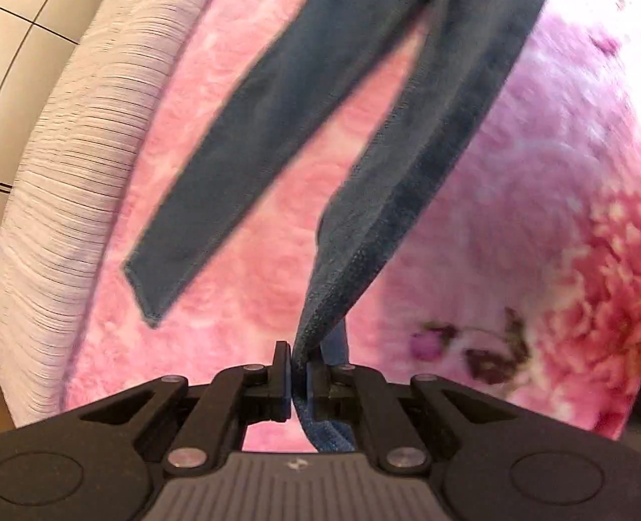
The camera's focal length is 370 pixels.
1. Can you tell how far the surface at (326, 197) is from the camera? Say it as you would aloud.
sixteen inches
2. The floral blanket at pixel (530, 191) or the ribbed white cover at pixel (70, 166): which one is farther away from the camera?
the ribbed white cover
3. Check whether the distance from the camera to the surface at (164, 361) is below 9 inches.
no
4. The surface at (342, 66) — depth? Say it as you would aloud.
seventeen inches
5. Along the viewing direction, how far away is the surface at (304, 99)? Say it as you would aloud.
eighteen inches
